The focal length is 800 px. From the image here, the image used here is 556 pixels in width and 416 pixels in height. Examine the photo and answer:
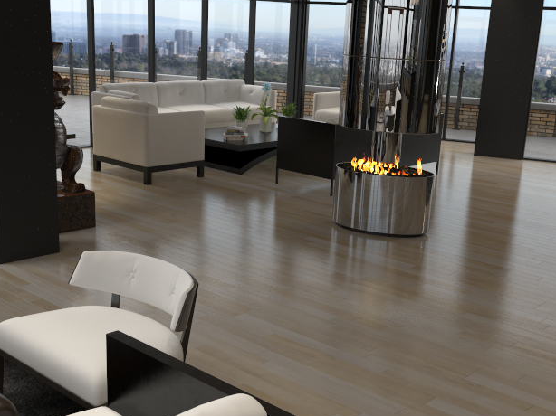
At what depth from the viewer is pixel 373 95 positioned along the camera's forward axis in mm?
6664

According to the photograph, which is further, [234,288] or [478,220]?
[478,220]

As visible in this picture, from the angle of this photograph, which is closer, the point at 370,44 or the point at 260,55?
the point at 370,44

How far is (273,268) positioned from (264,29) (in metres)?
7.73

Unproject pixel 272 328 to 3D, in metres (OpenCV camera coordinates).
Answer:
(-0.03, 0.72, 4.70)

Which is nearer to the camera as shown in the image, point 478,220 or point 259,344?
point 259,344

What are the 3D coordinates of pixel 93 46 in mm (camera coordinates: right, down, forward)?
(-2407, -2102, 10575)

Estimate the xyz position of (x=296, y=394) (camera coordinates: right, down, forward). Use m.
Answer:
(0.09, 0.92, 3.86)

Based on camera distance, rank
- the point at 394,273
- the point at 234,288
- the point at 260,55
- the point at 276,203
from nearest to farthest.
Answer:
the point at 234,288, the point at 394,273, the point at 276,203, the point at 260,55

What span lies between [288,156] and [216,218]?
1.75 metres

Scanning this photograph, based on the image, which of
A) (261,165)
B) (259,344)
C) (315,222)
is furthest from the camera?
(261,165)

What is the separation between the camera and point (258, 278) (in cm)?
562

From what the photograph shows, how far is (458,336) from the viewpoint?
4699 mm

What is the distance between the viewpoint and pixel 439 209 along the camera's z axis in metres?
8.00

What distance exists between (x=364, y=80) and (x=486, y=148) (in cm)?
522

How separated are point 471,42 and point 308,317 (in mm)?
8667

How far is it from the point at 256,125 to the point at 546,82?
3.99 metres

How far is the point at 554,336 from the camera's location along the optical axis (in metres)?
4.76

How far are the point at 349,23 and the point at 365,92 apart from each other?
0.60m

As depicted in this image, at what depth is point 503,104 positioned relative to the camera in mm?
11197

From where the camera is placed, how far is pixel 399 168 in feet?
22.6

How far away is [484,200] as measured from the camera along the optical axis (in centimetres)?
852

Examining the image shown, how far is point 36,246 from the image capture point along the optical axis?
5859 millimetres
